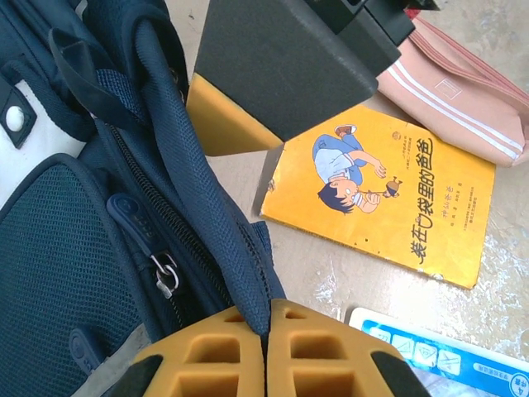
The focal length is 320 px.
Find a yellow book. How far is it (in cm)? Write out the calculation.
Position in the image: (368, 181)
Edges: (283, 151), (486, 223)
Apparent span = √((486 − 283)² + (223 − 151)²) = 215 px
Real span ≈ 21.0 cm
Distance from the camera = focal length × real span / apparent span = 320 × 21.0 / 215 = 31.3 cm
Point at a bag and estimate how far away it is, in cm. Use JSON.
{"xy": [124, 236], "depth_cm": 11.3}
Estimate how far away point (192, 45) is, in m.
0.378
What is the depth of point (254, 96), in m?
0.096
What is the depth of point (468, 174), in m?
0.324
